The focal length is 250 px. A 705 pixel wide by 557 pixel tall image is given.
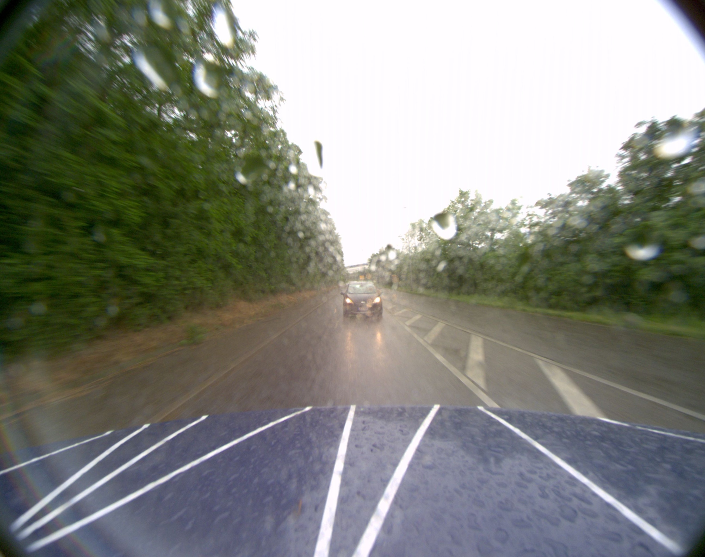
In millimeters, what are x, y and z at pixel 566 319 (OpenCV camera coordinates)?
(7501, 1352, 8746)

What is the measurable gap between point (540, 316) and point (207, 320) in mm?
12532

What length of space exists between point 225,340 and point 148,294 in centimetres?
232

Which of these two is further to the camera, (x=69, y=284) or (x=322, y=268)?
(x=322, y=268)

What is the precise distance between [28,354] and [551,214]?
20.0 m

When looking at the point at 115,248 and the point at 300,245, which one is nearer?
the point at 115,248

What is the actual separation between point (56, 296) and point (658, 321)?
14.5 metres

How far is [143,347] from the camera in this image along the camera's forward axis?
5.71m

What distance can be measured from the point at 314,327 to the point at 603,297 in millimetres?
11001

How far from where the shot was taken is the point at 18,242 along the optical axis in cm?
419

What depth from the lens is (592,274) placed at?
8.91m

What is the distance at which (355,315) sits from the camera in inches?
459

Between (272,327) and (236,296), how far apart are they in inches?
105

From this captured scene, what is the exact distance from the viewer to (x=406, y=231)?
32.0m

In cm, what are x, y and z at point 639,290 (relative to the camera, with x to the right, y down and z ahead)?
(1014, 31, 880)

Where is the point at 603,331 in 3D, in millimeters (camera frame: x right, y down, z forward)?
(7351, 1473, 7288)

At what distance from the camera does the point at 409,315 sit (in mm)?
11326

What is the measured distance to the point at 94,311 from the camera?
494 centimetres

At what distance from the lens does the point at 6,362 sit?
3.71 metres

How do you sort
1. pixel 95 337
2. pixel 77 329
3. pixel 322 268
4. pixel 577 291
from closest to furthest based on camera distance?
1. pixel 77 329
2. pixel 95 337
3. pixel 577 291
4. pixel 322 268

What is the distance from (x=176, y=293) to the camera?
6.75 m

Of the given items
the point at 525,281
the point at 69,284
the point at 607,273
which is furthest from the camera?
the point at 525,281

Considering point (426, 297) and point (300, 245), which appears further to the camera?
point (300, 245)
